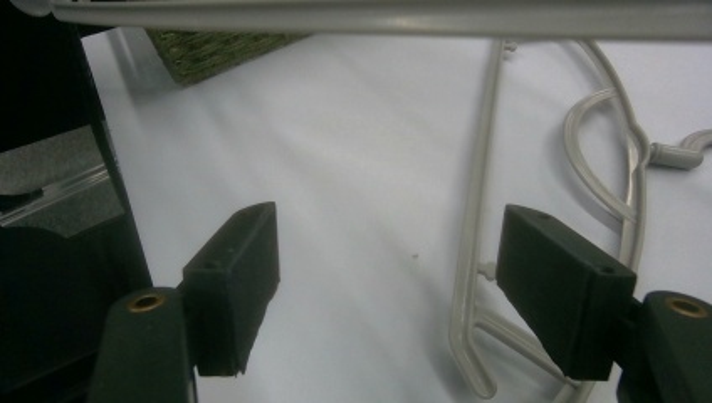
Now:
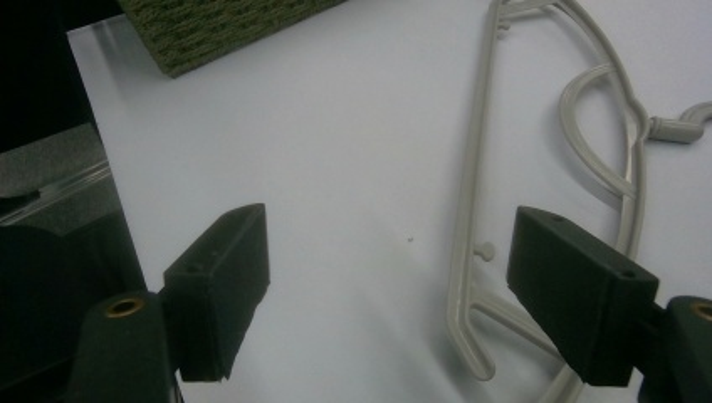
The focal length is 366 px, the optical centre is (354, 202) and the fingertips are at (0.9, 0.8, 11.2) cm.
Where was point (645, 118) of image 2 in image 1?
[646, 143]
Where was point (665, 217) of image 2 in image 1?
[665, 242]
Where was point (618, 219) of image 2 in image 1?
[618, 242]
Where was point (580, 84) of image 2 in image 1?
[583, 108]
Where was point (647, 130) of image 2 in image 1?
[648, 155]
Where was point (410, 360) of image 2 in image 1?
[413, 376]
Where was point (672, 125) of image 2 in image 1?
[673, 151]
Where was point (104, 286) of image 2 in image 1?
[110, 287]
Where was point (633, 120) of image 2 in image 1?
[635, 145]
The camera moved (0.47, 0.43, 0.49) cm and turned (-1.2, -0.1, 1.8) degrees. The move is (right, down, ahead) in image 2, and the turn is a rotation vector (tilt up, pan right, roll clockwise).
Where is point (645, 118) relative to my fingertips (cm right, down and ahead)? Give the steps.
Same point in image 1: (646, 143)
Lens distortion: small
Corrected for the turn = (646, 143) rotated by (1.2, 0.1, -1.8) degrees = (646, 126)
Shift in y = 126 - 118 = 8 px, too small to triangulate
Estimated depth: about 22.0 cm
Right of the camera: about 17.7 cm
Down from the camera: about -5.1 cm
Offset = (right, down, depth) - fingertips = (17.7, -5.1, 22.0) - (0.9, 0.8, 11.2) = (16.8, -5.9, 10.8) cm
Would closing now pinch that exact spot? no
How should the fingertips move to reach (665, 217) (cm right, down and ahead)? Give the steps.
Same point in image 1: (665, 242)
Lens distortion: small
Corrected for the turn = (665, 242) rotated by (1.2, 0.1, -1.8) degrees = (667, 225)
Shift in y = 225 - 217 = 8 px, too small to triangulate
Estimated depth: about 19.5 cm
Right of the camera: about 16.8 cm
Down from the camera: about 0.8 cm
Offset = (right, down, depth) - fingertips = (16.8, 0.8, 19.5) - (0.9, 0.8, 11.2) = (15.9, 0.0, 8.3) cm
Would closing now pinch that exact spot? no
